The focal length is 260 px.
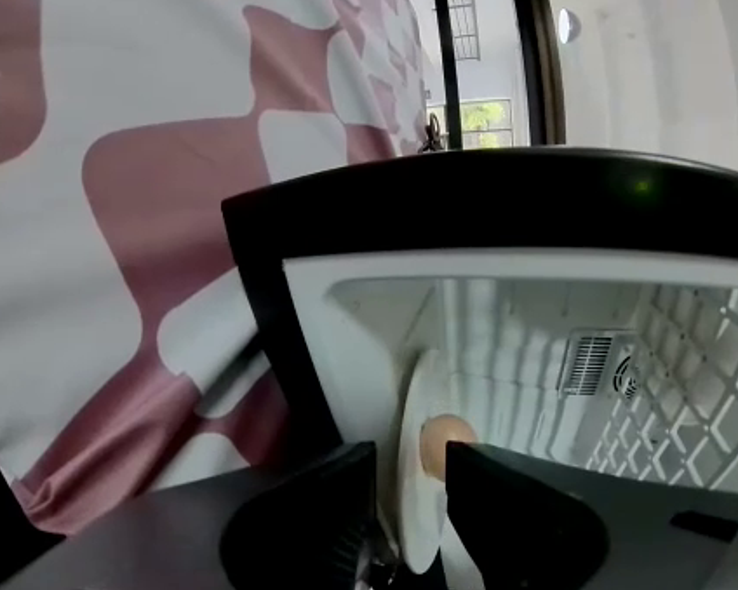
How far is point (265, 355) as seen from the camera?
127 millimetres

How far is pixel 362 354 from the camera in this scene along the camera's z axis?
0.12 m

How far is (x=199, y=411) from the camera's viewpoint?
0.09 meters

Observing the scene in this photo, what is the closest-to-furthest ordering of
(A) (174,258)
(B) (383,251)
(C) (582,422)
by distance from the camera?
(B) (383,251) < (A) (174,258) < (C) (582,422)

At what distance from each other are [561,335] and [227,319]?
0.30m

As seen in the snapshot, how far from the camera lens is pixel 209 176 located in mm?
101

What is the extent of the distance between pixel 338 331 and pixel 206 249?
0.07 metres

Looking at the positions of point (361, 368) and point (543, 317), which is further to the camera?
point (543, 317)

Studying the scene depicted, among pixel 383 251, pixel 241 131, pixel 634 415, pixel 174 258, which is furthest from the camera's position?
pixel 634 415

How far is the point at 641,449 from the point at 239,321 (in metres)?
0.32

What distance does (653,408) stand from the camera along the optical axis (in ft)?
0.42

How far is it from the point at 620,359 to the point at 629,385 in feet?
0.15

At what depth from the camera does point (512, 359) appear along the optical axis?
0.27 metres

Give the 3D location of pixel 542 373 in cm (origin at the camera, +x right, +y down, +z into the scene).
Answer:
(20.5, 9.3, 26.2)

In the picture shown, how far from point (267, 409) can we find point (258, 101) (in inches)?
6.14

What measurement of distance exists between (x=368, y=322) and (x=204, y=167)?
0.318ft

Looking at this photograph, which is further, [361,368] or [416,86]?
[416,86]

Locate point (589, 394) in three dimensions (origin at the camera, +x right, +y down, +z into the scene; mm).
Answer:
(273, 123, 244)

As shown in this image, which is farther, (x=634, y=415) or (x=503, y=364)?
(x=503, y=364)

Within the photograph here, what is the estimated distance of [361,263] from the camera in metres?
0.07

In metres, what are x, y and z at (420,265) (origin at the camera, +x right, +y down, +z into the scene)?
(0.012, -0.007, 0.061)

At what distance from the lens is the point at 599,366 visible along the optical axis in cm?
22.8

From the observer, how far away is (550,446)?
28.9 cm
